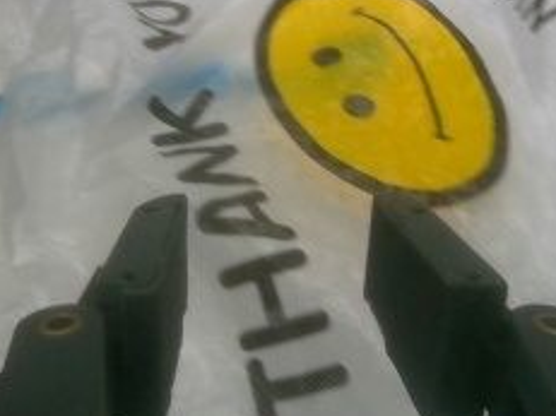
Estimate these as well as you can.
The estimated distance from the surface at (61, 133) to the surface at (261, 289) is 116 mm.
The z-distance from the camera to the surface at (61, 133) is 224 mm.
The depth offset of the surface at (429, 147) relative to the surface at (27, 325) is 145 mm.
Along the camera's viewing axis, the surface at (261, 289) is 184 mm out.
The surface at (504, 388) appears at a camera distance of 72 mm.
The distance from the camera to the surface at (316, 244) exceeds that to the surface at (552, 349) by 126 mm.
Going straight from the surface at (27, 325) to the surface at (504, 388) covers 63 mm.
